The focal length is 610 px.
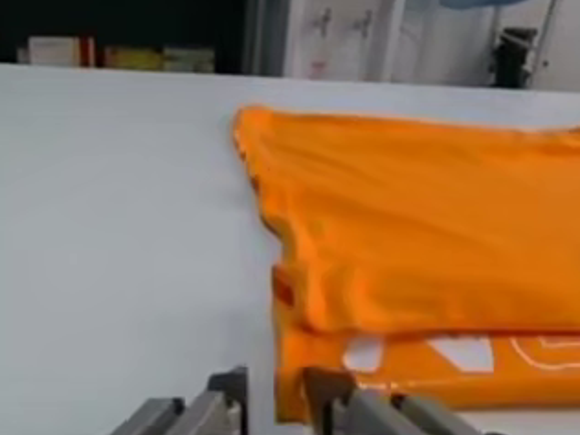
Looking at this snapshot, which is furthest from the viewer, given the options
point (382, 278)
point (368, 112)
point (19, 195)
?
point (368, 112)

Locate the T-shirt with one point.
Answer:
[538,248]

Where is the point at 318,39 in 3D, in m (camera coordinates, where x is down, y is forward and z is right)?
(-0.441, 1.538, 0.067)

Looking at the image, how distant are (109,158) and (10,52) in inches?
60.29

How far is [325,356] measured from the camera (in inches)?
9.74

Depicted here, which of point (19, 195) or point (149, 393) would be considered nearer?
point (149, 393)

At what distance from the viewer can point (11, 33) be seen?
1683 millimetres

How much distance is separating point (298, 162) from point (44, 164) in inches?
6.70

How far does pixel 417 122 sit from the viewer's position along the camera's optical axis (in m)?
0.516

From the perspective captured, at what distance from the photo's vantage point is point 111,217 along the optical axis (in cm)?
33.5

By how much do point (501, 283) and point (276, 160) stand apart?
175 millimetres

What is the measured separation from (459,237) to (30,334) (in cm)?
23.5

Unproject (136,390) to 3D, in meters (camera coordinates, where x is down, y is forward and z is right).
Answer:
(0.065, 0.222, -0.058)

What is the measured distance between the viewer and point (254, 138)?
451 millimetres

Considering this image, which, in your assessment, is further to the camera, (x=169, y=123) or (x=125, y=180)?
(x=169, y=123)

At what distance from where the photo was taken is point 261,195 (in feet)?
1.221

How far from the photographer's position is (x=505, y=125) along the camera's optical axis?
561mm

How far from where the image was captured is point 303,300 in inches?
10.59
